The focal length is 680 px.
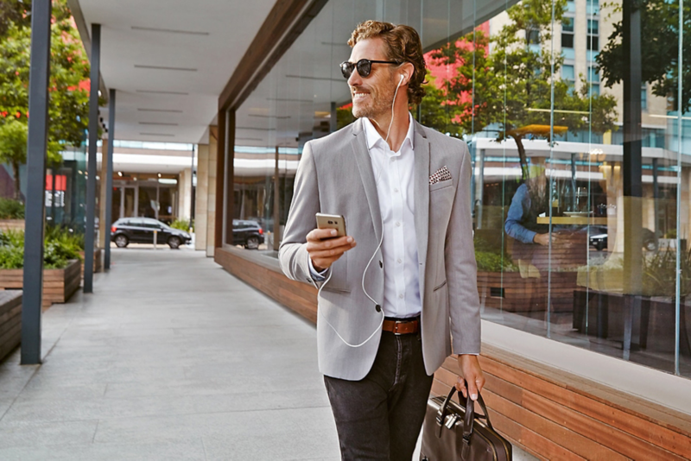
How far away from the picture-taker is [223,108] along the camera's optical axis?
18.7 m

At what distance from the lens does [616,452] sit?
284cm

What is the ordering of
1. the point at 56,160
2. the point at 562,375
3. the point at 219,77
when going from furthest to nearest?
the point at 219,77, the point at 56,160, the point at 562,375

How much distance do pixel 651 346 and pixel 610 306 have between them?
0.35 metres

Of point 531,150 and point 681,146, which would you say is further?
point 531,150

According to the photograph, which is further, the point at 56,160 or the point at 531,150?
the point at 56,160

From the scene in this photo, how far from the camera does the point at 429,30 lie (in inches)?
221

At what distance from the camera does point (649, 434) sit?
8.71ft

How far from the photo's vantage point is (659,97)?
120 inches

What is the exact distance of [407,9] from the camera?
6109 mm

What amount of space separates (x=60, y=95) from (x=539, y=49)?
1079cm

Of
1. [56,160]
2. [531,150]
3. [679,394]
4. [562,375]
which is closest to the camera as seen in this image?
[679,394]

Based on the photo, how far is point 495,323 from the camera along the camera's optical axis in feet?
14.7

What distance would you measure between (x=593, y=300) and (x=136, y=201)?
151 feet

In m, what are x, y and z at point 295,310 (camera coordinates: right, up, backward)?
(-0.68, -1.09, -9.25)

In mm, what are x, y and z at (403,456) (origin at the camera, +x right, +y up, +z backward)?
(173, -672, -2020)

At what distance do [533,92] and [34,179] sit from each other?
13.6 feet

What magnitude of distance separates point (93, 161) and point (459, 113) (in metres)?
8.03

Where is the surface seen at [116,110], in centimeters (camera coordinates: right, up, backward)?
(-741, 387, -2195)

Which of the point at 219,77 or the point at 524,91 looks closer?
the point at 524,91

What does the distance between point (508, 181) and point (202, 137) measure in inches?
987

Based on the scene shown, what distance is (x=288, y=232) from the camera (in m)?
1.93

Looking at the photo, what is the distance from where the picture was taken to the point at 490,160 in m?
4.64
